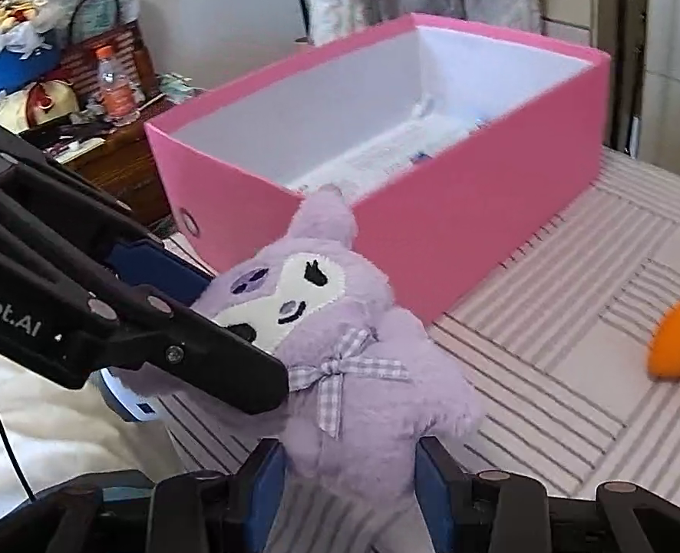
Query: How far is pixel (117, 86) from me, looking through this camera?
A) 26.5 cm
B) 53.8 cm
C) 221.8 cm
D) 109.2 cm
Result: D
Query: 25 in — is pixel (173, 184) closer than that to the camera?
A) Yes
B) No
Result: A
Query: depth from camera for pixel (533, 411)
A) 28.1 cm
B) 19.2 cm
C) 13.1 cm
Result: A
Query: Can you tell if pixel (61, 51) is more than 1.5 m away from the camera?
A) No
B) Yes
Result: A
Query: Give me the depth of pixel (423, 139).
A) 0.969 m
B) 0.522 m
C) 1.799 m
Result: B
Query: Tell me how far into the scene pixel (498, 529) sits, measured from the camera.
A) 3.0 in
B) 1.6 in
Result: A
